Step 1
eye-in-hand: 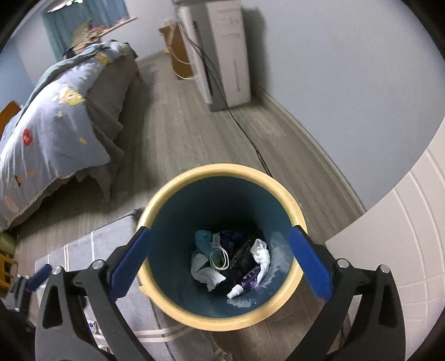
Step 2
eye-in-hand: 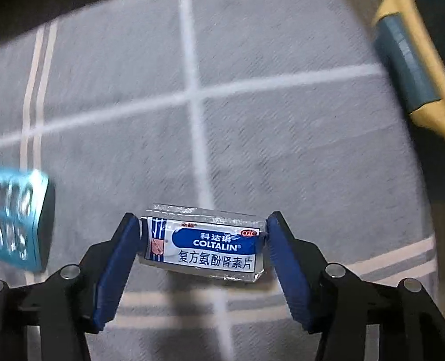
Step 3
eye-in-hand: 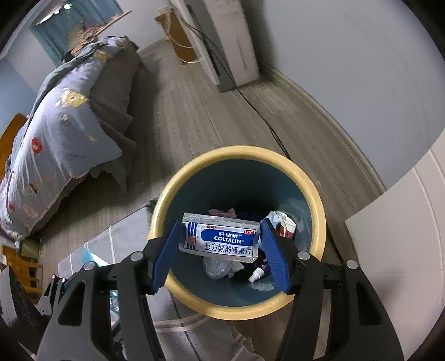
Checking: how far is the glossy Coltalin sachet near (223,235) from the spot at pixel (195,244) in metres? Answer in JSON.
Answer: {"answer_m": 0.020}
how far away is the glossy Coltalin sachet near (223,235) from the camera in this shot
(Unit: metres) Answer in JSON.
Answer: {"answer_m": 0.112}
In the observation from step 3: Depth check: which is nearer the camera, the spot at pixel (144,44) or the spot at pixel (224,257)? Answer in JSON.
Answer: {"answer": "spot at pixel (224,257)"}
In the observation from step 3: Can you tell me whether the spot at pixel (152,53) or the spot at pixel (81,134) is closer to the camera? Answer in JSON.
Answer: {"answer": "spot at pixel (81,134)"}
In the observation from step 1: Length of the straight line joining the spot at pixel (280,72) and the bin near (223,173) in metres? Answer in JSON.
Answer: {"answer_m": 0.552}
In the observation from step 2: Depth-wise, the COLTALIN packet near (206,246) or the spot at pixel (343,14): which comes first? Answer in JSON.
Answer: {"answer": "COLTALIN packet near (206,246)"}
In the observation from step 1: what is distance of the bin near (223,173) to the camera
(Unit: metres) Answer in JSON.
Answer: {"answer_m": 0.291}
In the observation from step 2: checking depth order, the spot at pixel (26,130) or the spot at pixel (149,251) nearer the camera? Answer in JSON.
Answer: {"answer": "spot at pixel (149,251)"}
